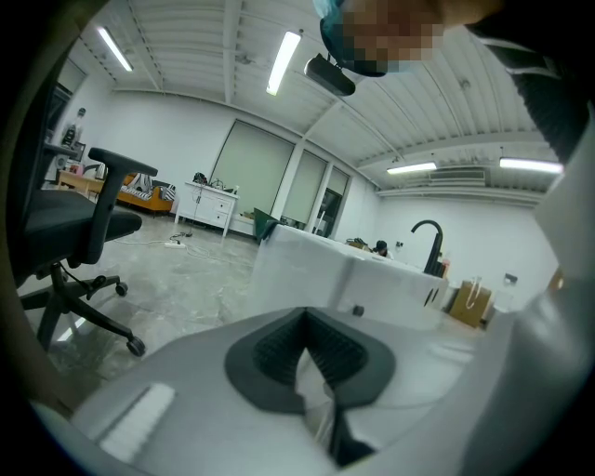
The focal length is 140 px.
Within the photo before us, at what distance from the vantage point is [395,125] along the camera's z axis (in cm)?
175.6

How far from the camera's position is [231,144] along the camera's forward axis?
2.548 m

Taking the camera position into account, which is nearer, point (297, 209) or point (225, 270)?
point (225, 270)

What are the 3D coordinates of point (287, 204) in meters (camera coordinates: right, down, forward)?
(-0.284, -0.791, 3.281)

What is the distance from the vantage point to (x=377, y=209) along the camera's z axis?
13.918 feet

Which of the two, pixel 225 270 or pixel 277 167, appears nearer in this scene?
pixel 225 270

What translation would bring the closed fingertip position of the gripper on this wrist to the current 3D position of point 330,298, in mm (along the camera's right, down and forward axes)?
(41, 43, 98)

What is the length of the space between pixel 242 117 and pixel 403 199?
186.46 inches

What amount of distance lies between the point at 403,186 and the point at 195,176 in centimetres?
506.8

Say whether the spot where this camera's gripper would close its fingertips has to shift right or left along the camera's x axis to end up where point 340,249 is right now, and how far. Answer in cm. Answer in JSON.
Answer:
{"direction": "right", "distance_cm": 6.2}

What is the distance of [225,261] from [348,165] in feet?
12.691

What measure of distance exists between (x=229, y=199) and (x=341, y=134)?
2.693 meters

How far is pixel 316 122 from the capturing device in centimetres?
223.9

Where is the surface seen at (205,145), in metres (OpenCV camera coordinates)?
(-1.994, -1.973, 2.318)

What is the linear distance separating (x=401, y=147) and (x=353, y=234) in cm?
258.0

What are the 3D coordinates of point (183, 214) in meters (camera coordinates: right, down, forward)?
(-2.000, -0.408, 1.984)

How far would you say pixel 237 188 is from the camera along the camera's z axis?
98.30 inches

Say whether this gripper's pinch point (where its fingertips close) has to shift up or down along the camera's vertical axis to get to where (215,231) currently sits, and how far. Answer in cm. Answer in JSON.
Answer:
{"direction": "up", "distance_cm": 18.9}

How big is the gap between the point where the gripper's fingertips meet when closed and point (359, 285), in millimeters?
139

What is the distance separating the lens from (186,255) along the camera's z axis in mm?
1110

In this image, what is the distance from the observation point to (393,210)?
3.722 metres

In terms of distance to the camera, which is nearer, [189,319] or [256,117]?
[189,319]

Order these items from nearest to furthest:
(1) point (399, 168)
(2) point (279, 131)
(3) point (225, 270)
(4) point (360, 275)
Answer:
(4) point (360, 275) → (3) point (225, 270) → (1) point (399, 168) → (2) point (279, 131)

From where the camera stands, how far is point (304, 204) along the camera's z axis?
3444 mm

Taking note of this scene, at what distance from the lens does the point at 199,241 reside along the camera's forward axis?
5.323 ft

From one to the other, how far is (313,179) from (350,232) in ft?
6.079

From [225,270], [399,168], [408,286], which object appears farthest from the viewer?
[399,168]
